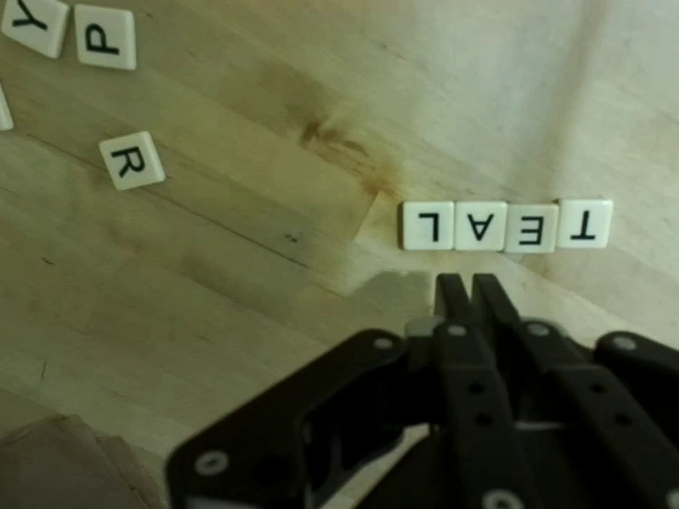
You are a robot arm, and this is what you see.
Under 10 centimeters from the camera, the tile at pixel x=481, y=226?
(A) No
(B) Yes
A
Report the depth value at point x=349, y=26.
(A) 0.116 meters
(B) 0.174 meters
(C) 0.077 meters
B
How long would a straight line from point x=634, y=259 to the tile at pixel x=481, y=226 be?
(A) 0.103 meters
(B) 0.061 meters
B
